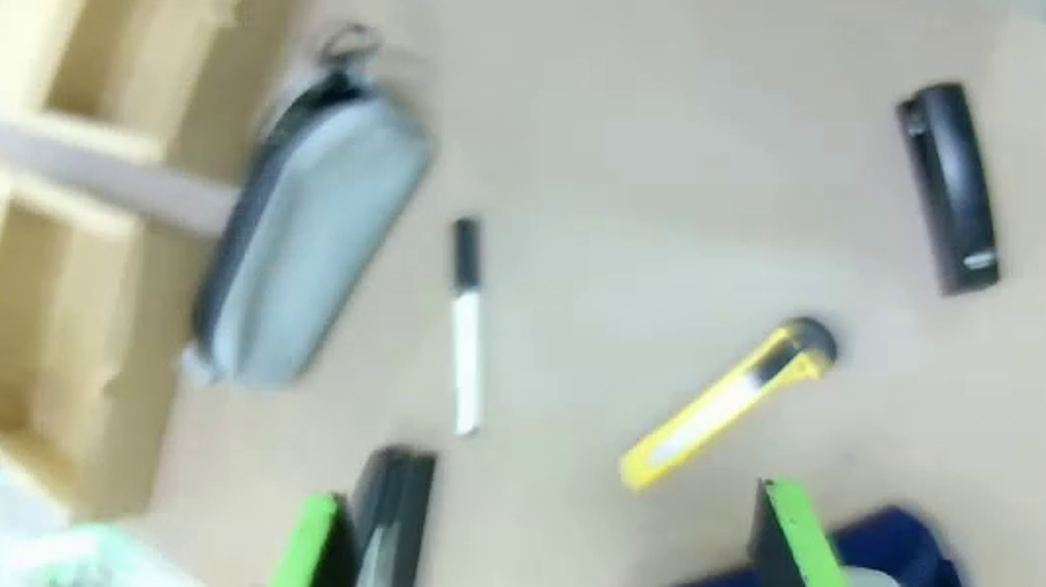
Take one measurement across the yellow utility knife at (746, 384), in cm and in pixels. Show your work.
True size ≈ 14.7 cm
Edges: (619, 466), (828, 332)
Size in pixels = √((828 − 619)² + (466 − 332)²) = 248 px
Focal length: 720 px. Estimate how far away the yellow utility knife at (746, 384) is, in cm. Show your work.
Distance from the camera = focal length × true size / size in pixels = 720 × 14.7 / 248 = 42.7 cm
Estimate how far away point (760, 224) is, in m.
0.403
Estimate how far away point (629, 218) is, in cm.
42.6
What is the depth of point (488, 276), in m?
0.452
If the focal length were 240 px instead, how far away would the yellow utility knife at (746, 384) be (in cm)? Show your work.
Distance from the camera = focal length × true size / size in pixels = 240 × 14.7 / 248 = 14.2 cm
